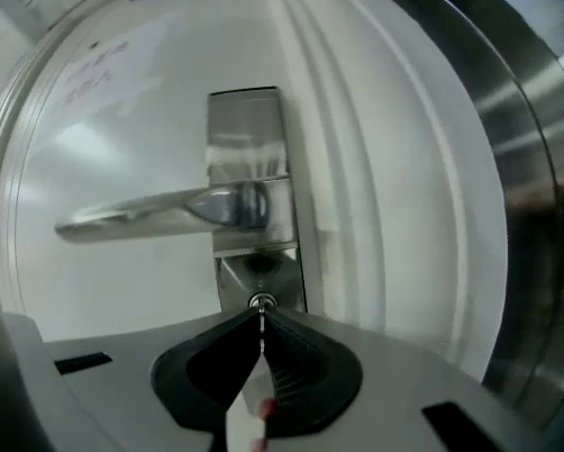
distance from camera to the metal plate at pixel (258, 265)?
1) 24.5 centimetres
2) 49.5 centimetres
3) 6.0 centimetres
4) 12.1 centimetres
4
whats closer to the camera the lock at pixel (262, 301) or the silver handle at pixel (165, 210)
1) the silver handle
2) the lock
1
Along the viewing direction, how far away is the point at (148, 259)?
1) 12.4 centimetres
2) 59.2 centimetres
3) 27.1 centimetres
1
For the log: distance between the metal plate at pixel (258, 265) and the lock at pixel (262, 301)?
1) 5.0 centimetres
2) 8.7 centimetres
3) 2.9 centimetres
3
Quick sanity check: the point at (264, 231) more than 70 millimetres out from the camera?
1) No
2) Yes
2
